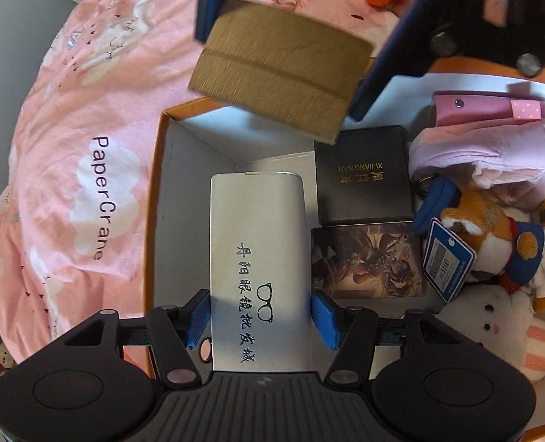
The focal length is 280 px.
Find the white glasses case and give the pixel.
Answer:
(259, 264)

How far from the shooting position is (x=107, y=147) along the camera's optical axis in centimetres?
30.9

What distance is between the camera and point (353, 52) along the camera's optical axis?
0.10m

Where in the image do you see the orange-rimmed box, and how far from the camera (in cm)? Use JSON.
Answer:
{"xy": [157, 190], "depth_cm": 18.4}

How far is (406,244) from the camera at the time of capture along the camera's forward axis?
18.4cm

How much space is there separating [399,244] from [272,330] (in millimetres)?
115

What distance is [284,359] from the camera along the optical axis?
0.411ft

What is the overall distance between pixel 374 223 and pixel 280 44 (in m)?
0.14

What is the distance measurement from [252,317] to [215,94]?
10.6 cm

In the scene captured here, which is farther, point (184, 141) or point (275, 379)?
point (184, 141)

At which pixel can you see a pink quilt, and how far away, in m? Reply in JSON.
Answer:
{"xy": [88, 131], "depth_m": 0.304}

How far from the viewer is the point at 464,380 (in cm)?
4.7

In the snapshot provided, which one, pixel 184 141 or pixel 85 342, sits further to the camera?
pixel 184 141

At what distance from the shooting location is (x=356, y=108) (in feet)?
0.37

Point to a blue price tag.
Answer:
(447, 264)

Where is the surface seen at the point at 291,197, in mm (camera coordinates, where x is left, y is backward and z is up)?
(-10, -141, 12)

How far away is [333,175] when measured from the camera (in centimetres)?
20.9

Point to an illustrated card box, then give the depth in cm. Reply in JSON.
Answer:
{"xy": [367, 260], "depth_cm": 19.4}

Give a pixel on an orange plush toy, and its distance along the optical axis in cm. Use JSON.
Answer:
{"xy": [497, 234], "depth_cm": 12.4}

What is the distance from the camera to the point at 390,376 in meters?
0.06

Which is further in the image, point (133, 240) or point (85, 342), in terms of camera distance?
point (133, 240)

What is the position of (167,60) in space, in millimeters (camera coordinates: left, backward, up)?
(136, -302, 213)
